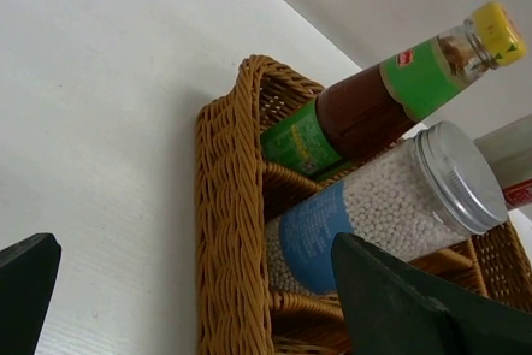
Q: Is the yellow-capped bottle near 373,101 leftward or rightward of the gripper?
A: From what I can see, right.
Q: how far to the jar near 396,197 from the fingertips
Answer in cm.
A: About 12.9 centimeters from the jar near 396,197.
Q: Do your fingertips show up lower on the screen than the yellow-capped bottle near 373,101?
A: Yes.
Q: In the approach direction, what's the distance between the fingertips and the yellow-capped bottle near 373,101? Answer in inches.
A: I'd say 5.1 inches.
